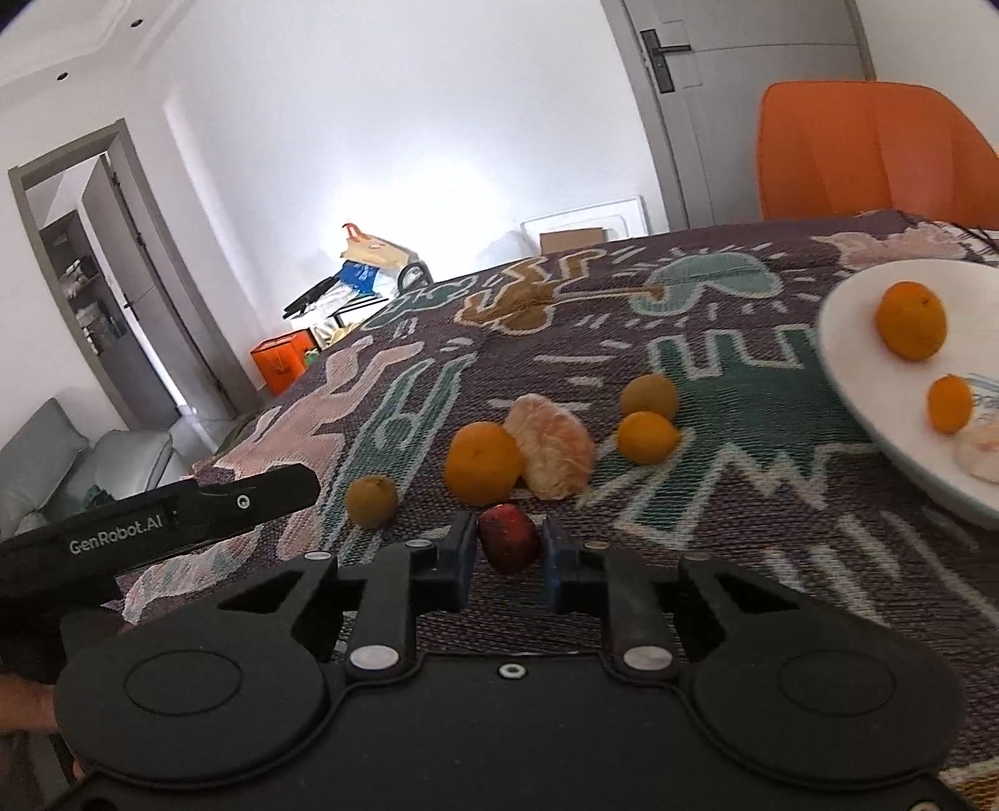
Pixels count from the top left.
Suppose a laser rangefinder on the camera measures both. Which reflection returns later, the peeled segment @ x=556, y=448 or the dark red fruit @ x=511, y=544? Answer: the peeled segment
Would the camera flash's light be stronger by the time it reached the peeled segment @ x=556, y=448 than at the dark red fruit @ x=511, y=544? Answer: no
